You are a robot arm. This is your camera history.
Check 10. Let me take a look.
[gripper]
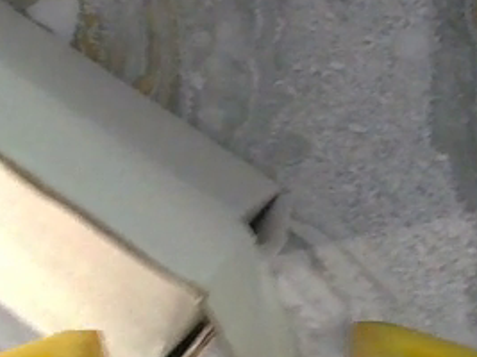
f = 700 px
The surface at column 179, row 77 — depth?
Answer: 9.7 inches
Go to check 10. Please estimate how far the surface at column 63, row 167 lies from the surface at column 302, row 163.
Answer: 5.4 inches
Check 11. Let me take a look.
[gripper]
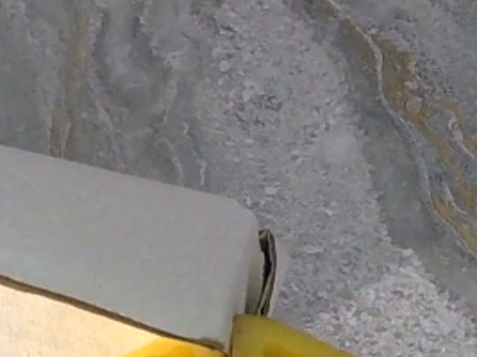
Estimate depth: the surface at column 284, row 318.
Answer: 8.9 inches
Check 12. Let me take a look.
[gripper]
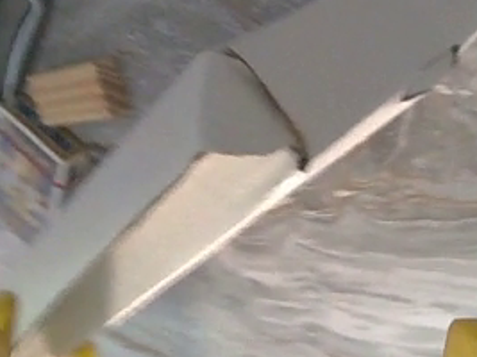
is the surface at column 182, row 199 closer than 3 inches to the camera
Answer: nope
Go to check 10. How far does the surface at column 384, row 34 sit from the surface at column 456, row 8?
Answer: 1.0 inches
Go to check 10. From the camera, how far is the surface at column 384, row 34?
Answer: 9.4 inches
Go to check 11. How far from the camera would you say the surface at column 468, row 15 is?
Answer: 9.3 inches
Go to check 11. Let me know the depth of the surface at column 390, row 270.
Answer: 8.9 inches
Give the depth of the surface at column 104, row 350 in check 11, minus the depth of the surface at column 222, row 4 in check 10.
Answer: -6.0 inches
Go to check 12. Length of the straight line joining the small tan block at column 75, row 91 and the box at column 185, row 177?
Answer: 9.5 inches
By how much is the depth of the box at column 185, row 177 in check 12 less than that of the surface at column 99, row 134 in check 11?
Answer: 4.3 inches
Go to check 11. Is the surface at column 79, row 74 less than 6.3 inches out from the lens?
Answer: nope
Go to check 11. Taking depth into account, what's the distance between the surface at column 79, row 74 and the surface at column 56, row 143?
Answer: 1.0 inches
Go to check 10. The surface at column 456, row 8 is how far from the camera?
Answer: 9.4 inches
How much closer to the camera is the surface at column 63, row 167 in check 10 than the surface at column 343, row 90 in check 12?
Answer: 1.4 inches
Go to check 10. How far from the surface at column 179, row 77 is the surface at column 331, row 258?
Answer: 3.2 inches
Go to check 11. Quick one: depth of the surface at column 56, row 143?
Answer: 9.4 inches
